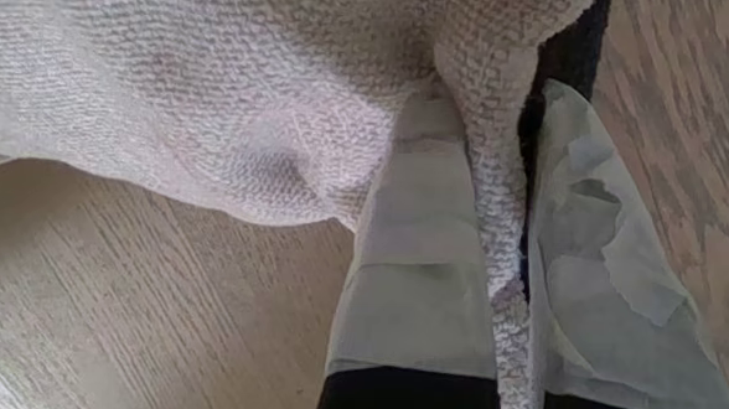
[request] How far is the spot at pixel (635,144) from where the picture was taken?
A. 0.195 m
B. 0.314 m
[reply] B
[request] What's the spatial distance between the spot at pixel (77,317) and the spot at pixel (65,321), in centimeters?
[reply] 1.4 cm.
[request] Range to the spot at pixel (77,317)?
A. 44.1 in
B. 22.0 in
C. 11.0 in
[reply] B
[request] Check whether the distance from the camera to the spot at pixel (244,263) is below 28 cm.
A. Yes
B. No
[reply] B
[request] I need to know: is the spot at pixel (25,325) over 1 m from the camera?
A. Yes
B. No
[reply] B
